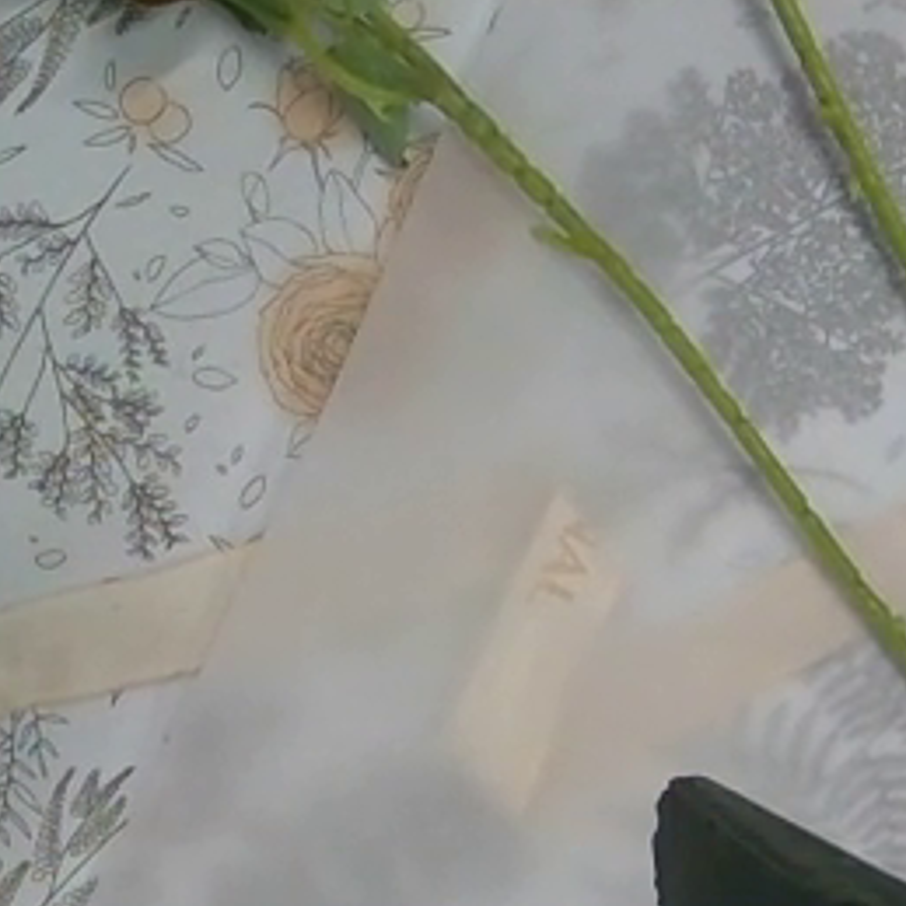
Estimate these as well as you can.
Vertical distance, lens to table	32.4 cm.
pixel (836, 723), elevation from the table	0.0 cm.
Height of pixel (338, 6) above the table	2.3 cm.
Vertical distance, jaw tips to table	17.6 cm.
